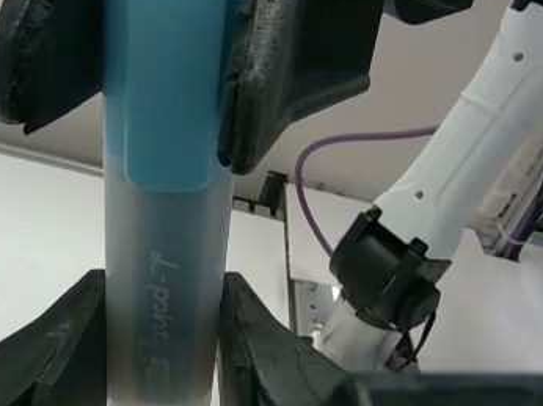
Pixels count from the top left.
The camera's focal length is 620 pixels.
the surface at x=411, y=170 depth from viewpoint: 500 mm
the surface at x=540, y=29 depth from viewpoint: 445 mm
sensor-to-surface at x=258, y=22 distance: 90 mm
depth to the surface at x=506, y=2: 745 mm
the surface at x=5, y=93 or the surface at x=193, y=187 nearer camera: the surface at x=5, y=93
